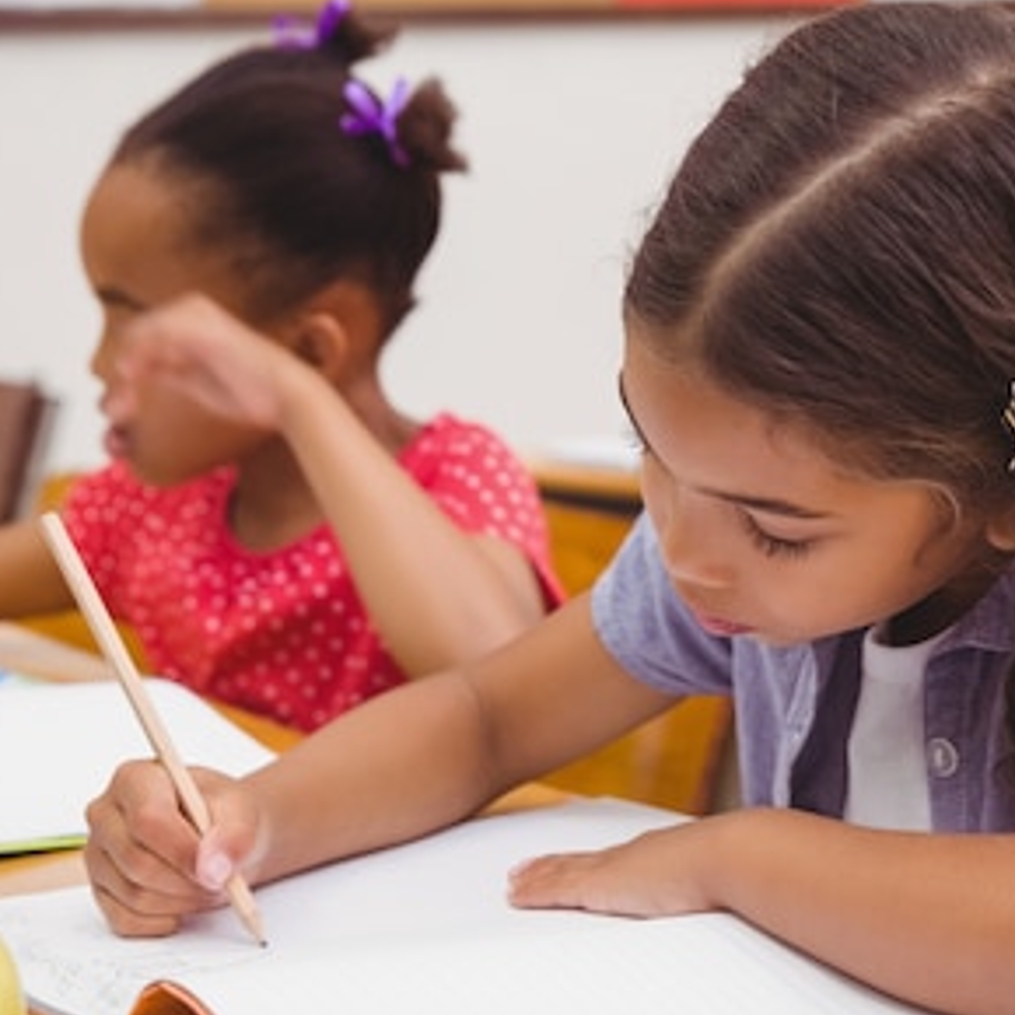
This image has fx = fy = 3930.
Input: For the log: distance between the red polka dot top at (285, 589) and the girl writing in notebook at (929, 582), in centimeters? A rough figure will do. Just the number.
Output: 69
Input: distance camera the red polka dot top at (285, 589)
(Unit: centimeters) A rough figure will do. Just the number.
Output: 202
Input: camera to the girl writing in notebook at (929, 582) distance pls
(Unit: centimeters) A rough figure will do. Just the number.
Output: 138
